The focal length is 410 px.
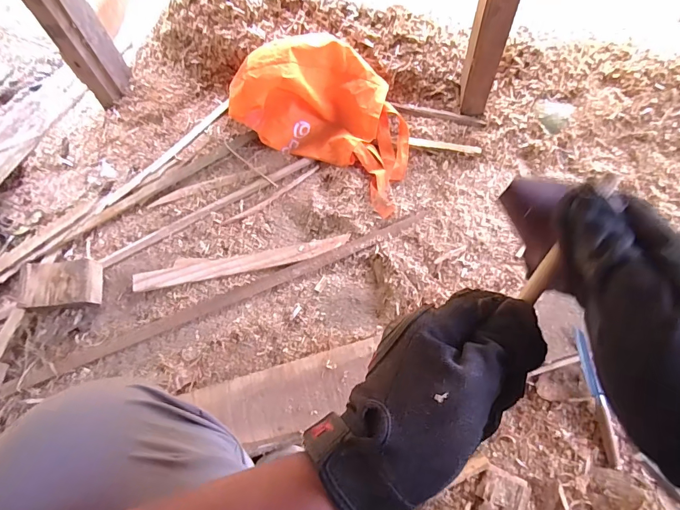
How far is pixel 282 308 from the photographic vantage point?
30.73 inches

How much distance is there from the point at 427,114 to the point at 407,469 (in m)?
0.85

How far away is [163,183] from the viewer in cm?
91.5

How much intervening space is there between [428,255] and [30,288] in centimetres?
74.2

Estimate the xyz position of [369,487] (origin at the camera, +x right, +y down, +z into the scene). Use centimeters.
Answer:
(1.5, 11.2, 19.6)

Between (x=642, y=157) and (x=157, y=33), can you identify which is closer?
(x=642, y=157)

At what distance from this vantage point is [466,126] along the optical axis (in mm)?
897

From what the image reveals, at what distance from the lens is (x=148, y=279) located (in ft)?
2.70

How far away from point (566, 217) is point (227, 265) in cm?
71.1

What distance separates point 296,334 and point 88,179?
0.59 meters

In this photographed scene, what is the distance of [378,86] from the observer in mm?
880

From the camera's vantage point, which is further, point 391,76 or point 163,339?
point 391,76

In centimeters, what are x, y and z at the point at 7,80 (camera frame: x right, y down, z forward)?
(-89.4, -47.2, 117.2)

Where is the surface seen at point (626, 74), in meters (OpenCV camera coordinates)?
(0.633, -0.398, 0.855)

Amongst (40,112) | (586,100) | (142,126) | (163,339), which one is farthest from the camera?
(40,112)

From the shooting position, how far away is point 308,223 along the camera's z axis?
0.87 metres

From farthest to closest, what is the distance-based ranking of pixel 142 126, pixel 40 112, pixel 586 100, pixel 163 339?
pixel 40 112, pixel 142 126, pixel 586 100, pixel 163 339

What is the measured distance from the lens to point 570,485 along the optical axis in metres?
0.60

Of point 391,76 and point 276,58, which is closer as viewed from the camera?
point 276,58

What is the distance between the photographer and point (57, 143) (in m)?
1.01

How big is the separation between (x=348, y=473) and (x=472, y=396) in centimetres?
7.1

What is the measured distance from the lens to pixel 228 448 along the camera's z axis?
34.4 centimetres

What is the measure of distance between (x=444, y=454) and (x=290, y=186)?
77.0 centimetres
